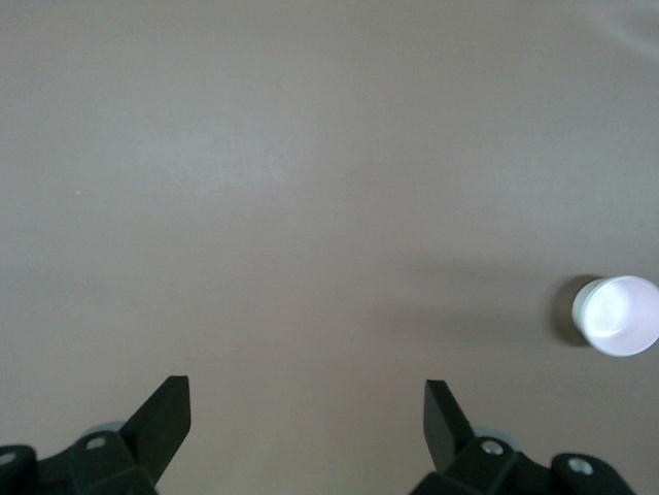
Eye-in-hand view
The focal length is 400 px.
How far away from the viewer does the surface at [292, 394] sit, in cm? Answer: It's about 65.7 centimetres away.
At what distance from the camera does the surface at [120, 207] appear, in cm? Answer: I'd estimate 63.6 centimetres.
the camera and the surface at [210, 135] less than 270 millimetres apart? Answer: No
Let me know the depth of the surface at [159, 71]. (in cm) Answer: It's roughly 61.5 centimetres from the lens.
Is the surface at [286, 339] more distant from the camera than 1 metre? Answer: No
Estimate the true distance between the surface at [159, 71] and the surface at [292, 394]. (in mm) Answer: Looks like 555 millimetres.
